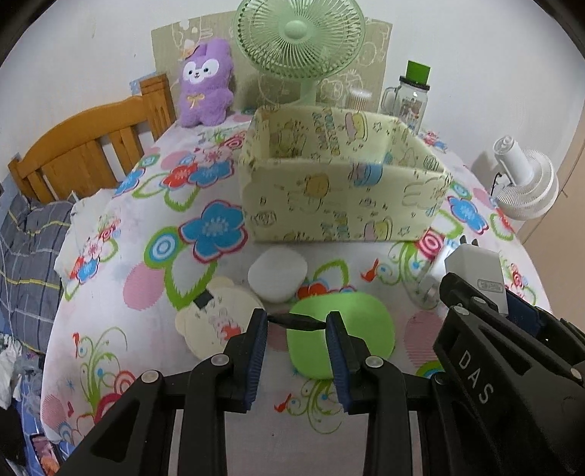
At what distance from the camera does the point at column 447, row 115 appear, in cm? 54.1 cm.
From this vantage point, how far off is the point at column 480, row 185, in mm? 370 mm.
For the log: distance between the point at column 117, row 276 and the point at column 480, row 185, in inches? 25.2 in.
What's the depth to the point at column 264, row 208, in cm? 20.6 cm.
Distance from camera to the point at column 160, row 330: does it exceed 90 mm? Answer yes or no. Yes.
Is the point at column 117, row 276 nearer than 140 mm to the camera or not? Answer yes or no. No.
